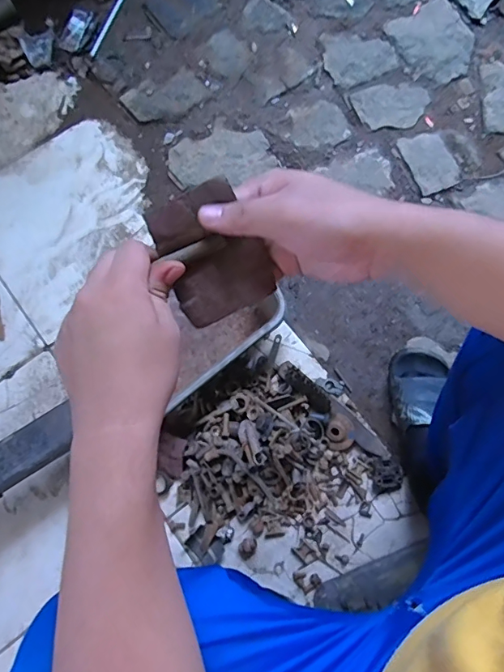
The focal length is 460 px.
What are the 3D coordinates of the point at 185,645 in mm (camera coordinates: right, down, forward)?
(-44, 205, 305)

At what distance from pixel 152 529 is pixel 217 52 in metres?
1.04

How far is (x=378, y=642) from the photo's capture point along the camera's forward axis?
0.42m

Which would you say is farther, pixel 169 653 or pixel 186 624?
pixel 186 624

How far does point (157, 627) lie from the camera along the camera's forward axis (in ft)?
0.94

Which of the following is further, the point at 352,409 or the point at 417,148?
the point at 417,148

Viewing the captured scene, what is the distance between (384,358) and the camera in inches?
35.28

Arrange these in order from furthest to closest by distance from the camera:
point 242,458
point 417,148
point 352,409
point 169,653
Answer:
point 417,148 → point 352,409 → point 242,458 → point 169,653

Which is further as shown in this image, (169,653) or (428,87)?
(428,87)

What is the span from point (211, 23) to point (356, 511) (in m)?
1.08

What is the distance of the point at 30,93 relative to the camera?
3.342ft

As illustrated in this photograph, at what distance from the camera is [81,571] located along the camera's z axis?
0.28 m

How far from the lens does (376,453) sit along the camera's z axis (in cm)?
83.8

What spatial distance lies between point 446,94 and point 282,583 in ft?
3.47

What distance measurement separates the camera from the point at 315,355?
89.6 cm

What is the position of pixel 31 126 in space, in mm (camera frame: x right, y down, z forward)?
(-481, -456, 1004)

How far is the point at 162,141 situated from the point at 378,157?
46.6 centimetres

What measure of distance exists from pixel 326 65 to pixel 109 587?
108.6 centimetres

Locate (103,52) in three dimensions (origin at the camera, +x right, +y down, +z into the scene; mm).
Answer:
(-333, -635, 1031)

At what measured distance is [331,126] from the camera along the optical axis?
100.8cm

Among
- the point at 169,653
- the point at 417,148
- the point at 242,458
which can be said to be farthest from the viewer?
the point at 417,148

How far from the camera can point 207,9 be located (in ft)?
3.42

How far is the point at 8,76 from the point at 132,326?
3.323 feet
